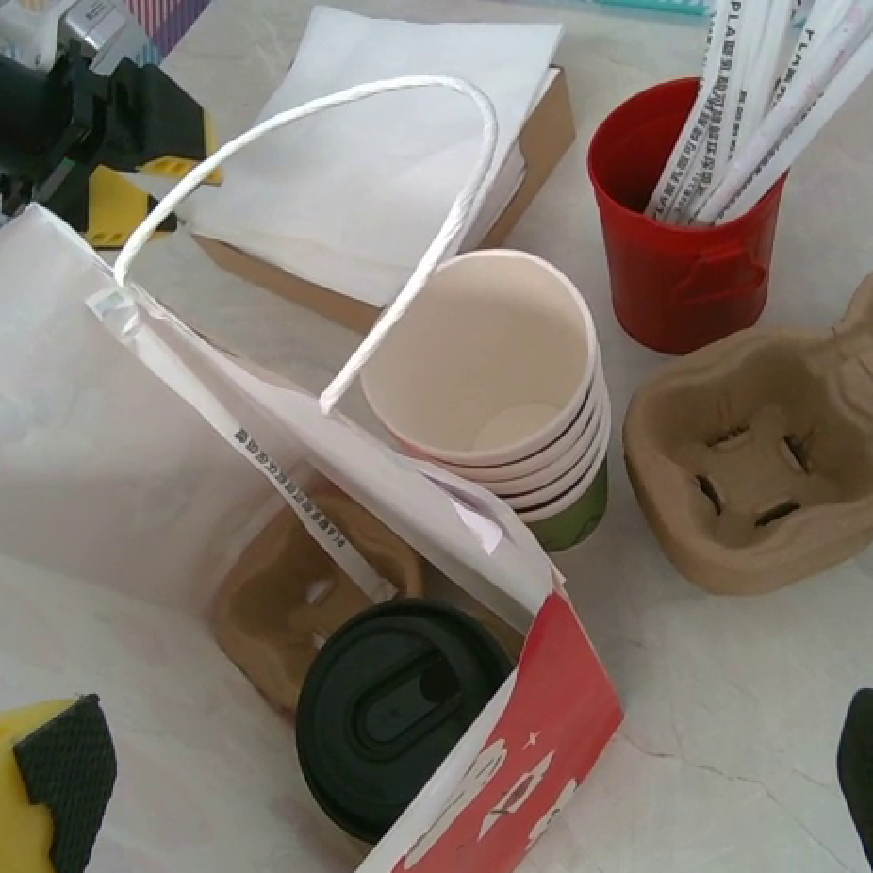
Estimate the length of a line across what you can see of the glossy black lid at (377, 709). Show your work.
Physical span ≈ 8.4 cm
Edges: (313, 792), (456, 609)
Span in the image = √((456 - 313)² + (792 - 609)²) = 232 px
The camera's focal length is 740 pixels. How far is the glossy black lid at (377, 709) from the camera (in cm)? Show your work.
Depth = focal length · physical span / span in the image = 740 · 8.4 / 232 = 26.8 cm
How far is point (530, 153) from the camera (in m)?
0.49
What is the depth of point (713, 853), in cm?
33.6
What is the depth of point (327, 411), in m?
0.17
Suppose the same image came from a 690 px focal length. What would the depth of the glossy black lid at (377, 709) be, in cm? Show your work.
Depth = focal length · physical span / span in the image = 690 · 8.4 / 232 = 25.0 cm
